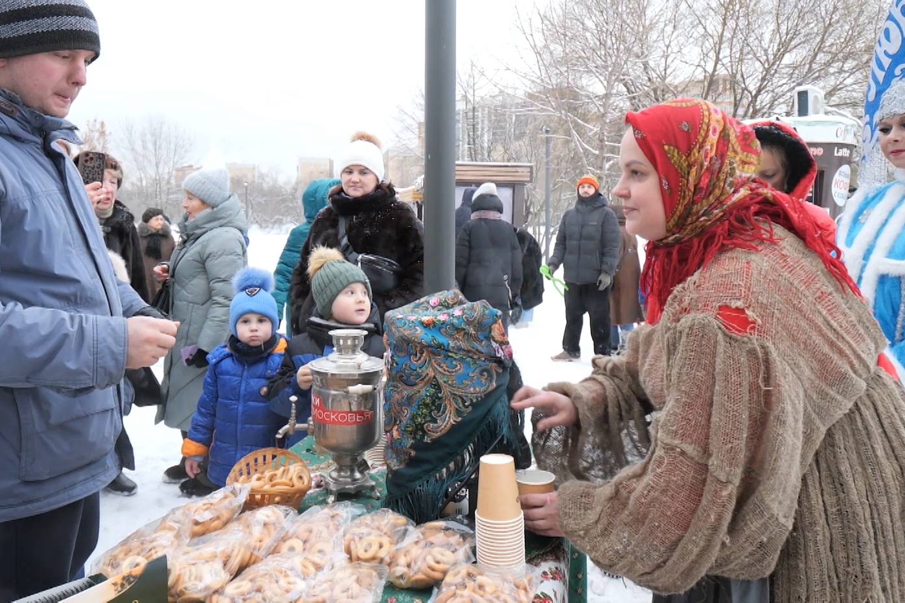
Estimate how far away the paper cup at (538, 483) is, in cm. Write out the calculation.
Endpoints: (516, 482), (555, 482)
Actual size ≈ 8.8 cm
Size in the image = 555 − 516 = 39 px
Focal length ≈ 640 px
Distance from the camera = focal length × actual size / size in the image = 640 × 8.8 / 39 = 144.4 cm
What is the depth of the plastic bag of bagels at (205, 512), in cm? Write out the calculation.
Endpoints: (173, 521), (248, 487)
Actual size ≈ 19.2 cm
Size in the image = √((248 − 173)² + (521 − 487)²) = 82 px
Distance from the camera = focal length × actual size / size in the image = 640 × 19.2 / 82 = 149.9 cm
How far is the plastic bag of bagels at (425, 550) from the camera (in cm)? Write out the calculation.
Endpoints: (389, 581), (465, 527)
Actual size ≈ 19.8 cm
Size in the image = √((465 − 389)² + (581 − 527)²) = 93 px
Distance from the camera = focal length × actual size / size in the image = 640 × 19.8 / 93 = 136.3 cm
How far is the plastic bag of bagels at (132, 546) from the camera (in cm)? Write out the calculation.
Endpoints: (92, 572), (178, 527)
Actual size ≈ 20.4 cm
Size in the image = √((178 − 92)² + (572 − 527)²) = 97 px
Distance from the camera = focal length × actual size / size in the image = 640 × 20.4 / 97 = 134.6 cm
